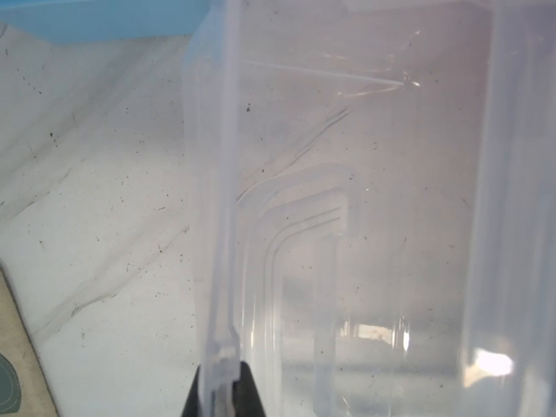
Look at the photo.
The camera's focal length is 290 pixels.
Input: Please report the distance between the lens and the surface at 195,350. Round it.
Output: 9 in
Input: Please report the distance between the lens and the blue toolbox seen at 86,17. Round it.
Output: 6 in
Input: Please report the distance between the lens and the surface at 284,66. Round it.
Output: 8 in
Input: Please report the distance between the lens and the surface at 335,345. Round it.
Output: 9 in
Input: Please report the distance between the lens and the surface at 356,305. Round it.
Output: 9 in
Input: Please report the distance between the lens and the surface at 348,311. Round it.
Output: 9 in
